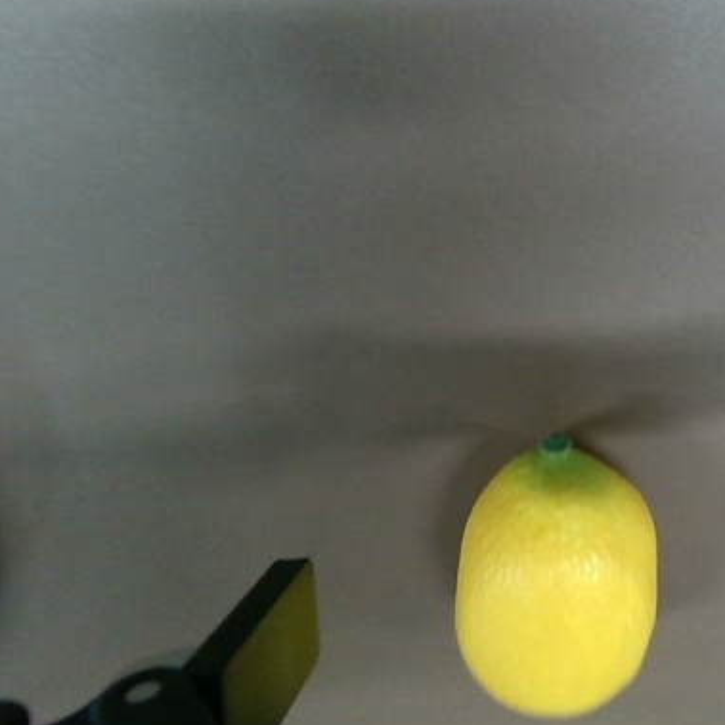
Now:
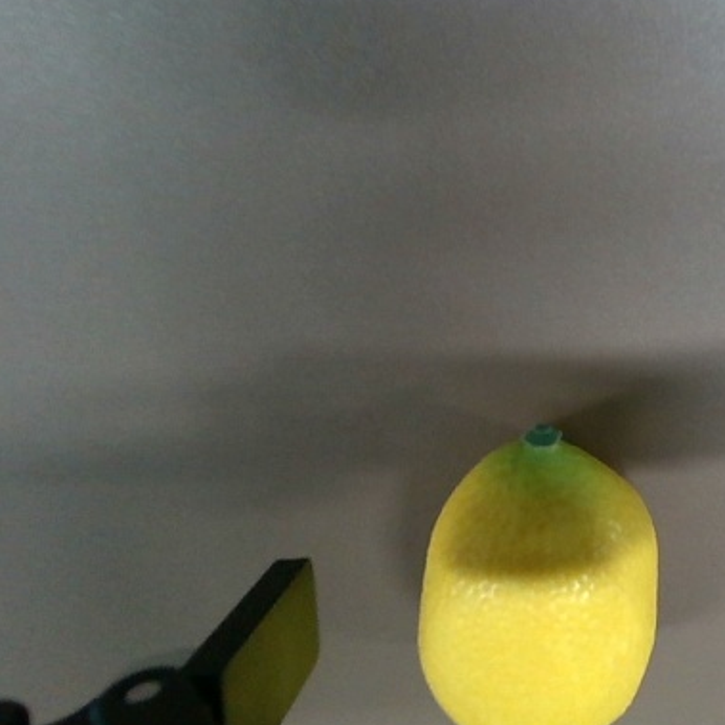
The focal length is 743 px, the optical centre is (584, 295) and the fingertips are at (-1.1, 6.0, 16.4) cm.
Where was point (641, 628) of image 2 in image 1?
[644, 603]
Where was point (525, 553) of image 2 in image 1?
[544, 544]
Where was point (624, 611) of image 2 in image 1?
[629, 589]
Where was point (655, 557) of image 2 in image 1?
[654, 544]
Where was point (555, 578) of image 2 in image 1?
[570, 563]
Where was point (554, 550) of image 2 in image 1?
[568, 540]
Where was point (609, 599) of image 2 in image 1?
[615, 579]
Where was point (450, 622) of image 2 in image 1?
[483, 602]
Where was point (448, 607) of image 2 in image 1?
[481, 589]
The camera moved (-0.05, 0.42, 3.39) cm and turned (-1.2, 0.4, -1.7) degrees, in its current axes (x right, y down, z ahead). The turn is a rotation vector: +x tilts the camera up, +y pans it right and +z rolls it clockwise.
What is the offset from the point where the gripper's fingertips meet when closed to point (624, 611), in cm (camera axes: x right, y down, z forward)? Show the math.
In image 1: (629, 589)
Lens distortion: small
With the camera's turn undone = (629, 589) rotated by (1.2, -0.4, 1.7) degrees = (615, 572)
Shift in y = 572 - 611 = -39 px
Pixels from centre = 572 - 295 = 277 px
Depth = (focal length * move down - pixels from centre * move ahead) / shift = (743 * 0.42 - 277 * 3.39) / (-39) = (312.06 - 939.03) / (-39) = -626.97 / (-39) = 16.1 cm
Right of the camera = (x - centre x) * depth / focal length = (624 - 584) * 16.1 / 743 = 0.9 cm
Down from the camera = (y - centre y) * depth / focal length = (611 - 295) * 16.1 / 743 = 6.8 cm
Offset = (right, down, depth) - fingertips = (0.9, 6.8, 16.1) - (-1.1, 6.0, 16.4) = (2.0, 0.8, -0.3) cm
Is that point where the fingertips would close? yes
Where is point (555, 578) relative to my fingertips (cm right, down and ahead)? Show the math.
In image 1: (570, 563)
Lens distortion: small
With the camera's turn undone = (570, 563) rotated by (1.2, -0.4, 1.7) degrees = (557, 545)
Shift in y = 545 - 578 = -33 px
Pixels from centre = 545 - 295 = 250 px
Depth = (focal length * move down - pixels from centre * move ahead) / shift = (743 * 0.42 - 250 * 3.39) / (-33) = (312.06 - 847.5) / (-33) = -535.44 / (-33) = 16.2 cm
Right of the camera = (x - centre x) * depth / focal length = (555 - 584) * 16.2 / 743 = -0.6 cm
Down from the camera = (y - centre y) * depth / focal length = (578 - 295) * 16.2 / 743 = 6.2 cm
Offset = (right, down, depth) - fingertips = (-0.6, 6.2, 16.2) - (-1.1, 6.0, 16.4) = (0.5, 0.2, -0.2) cm
Is that point where the fingertips would close? yes
